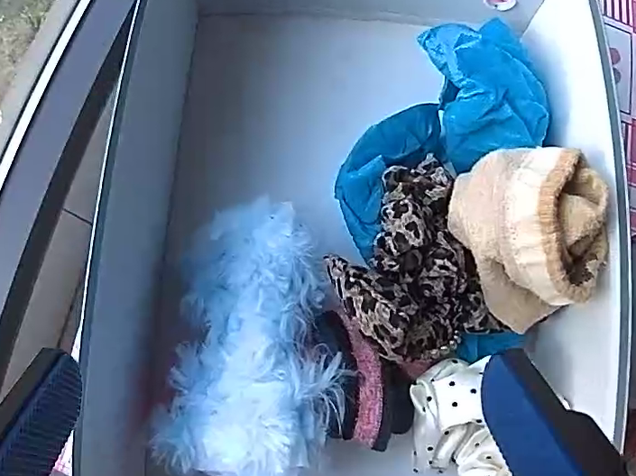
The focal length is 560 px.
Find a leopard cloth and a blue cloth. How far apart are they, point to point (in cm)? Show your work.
Leopard cloth: at (416, 300), depth ≈ 23.5 cm
Blue cloth: at (496, 105), depth ≈ 23.2 cm
Offset in the image plane ≈ 9.4 cm
Depth offset = 23.5 − 23.2 = 0.3 cm
Straight-line distance = √(offset in the image plane² + depth offset²) = √(9.4² + 0.3²) = 9.4 cm
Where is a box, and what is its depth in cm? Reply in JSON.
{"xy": [281, 15], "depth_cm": 31.7}
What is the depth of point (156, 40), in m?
0.241
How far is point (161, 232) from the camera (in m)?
0.281
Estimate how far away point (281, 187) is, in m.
0.294
